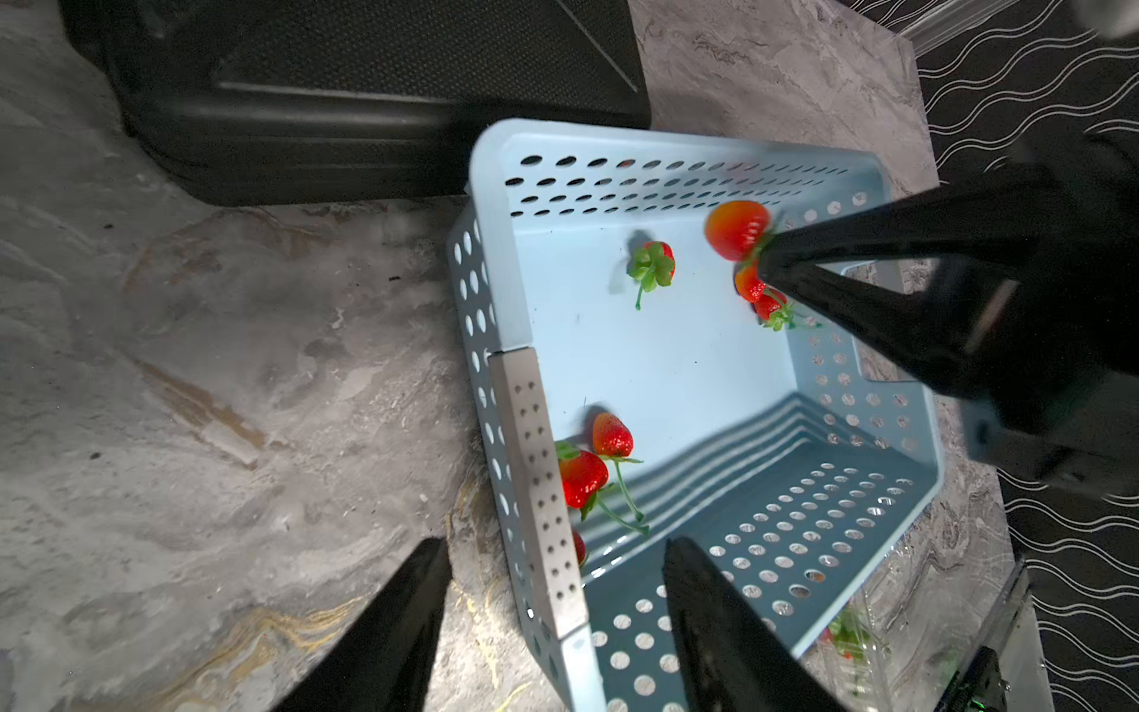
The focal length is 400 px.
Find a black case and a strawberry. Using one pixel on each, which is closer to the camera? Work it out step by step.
Black case: at (294, 99), depth ≈ 11.1 cm
Strawberry: at (654, 263), depth ≈ 24.1 cm
Depths: 11.1 < 24.1
Closer to the camera: black case
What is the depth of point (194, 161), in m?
0.113
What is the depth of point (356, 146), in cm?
12.7
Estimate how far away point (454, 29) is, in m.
0.136
